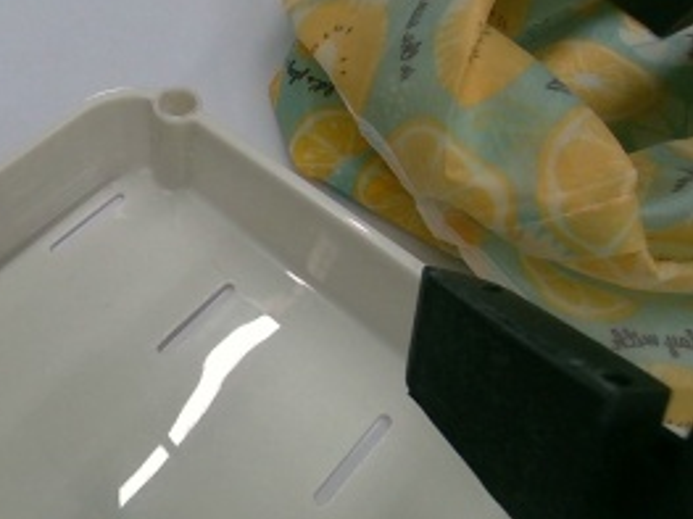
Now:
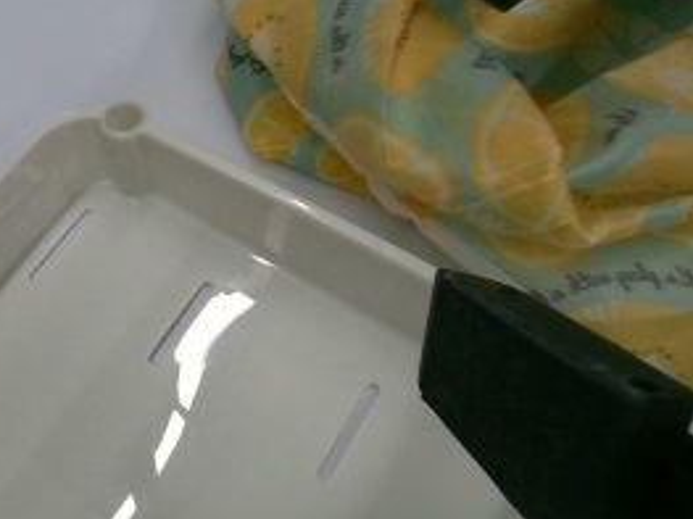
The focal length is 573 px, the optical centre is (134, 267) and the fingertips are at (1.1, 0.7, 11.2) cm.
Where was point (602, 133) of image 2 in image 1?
[670, 181]
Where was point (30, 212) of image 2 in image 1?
[62, 184]
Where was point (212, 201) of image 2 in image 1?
[249, 204]
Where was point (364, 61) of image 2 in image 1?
[436, 68]
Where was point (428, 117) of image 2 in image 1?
[493, 133]
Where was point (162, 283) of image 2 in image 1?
[183, 277]
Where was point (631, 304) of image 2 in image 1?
[676, 370]
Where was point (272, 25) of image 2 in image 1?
[340, 35]
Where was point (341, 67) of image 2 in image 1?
[409, 74]
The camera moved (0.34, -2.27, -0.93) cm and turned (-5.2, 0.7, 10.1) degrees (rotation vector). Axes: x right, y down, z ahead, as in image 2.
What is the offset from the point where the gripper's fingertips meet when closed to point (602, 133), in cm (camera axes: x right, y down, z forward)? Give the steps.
Same point in image 1: (670, 181)
Lens distortion: small
With the camera's turn undone = (670, 181) rotated by (5.2, -0.7, -10.1) degrees = (642, 34)
Parallax in y = 34 − 133 = -99 px
Pixels from centre = 34 − 267 = -233 px
Depth = (focal length × move down − pixels from centre × move ahead) / parallax = (573 × (-2.27) − (-233) × (-0.93)) / (-99) = (-1300.71 − 216.69) / (-99) = -1517.4 / (-99) = 15.3 cm
Right of the camera ≈ 12.6 cm
Down from the camera ≈ -3.7 cm
From the fingertips = (right, down, depth) − fingertips = (12.6, -3.7, 15.3) − (1.1, 0.7, 11.2) = (11.5, -4.4, 4.1) cm
Is that point where the fingertips would close? no
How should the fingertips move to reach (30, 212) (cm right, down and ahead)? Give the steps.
Same point in image 1: (62, 184)
Lens distortion: small
With the camera's turn undone = (62, 184) rotated by (5.2, -0.7, -10.1) degrees = (35, 145)
Parallax in y = 145 − 212 = -67 px
Pixels from centre = 145 − 267 = -122 px
Depth = (focal length × move down − pixels from centre × move ahead) / parallax = (573 × (-2.27) − (-122) × (-0.93)) / (-67) = (-1300.71 − 113.46) / (-67) = -1414.17 / (-67) = 21.1 cm
Right of the camera = (x − centre x) × depth / focal length = (30 − 134) × 21.1 / 573 = -3.8 cm
Down from the camera = (y − centre y) × depth / focal length = (212 − 267) × 21.1 / 573 = -2.0 cm
From the fingertips = (right, down, depth) − fingertips = (-3.8, -2.0, 21.1) − (1.1, 0.7, 11.2) = (-4.9, -2.7, 9.9) cm
Is that point where the fingertips would close? no
